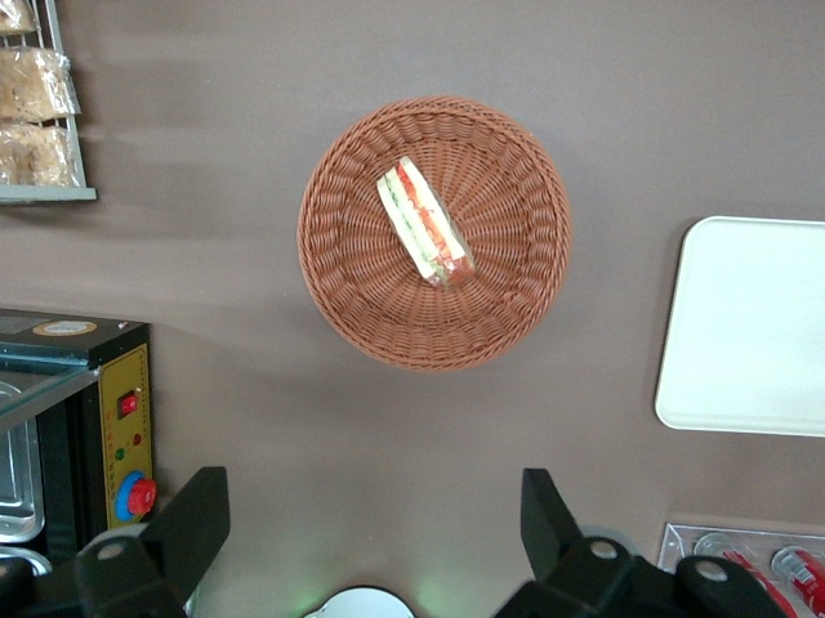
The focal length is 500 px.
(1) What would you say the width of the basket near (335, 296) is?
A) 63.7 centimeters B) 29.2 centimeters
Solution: B
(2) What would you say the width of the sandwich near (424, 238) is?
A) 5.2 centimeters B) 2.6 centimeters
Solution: A
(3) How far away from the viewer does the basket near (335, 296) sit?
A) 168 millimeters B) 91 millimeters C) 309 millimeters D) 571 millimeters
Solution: D
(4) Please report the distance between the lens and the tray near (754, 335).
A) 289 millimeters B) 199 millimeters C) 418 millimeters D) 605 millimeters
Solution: D
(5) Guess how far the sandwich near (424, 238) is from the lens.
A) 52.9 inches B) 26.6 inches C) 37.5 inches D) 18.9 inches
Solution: D
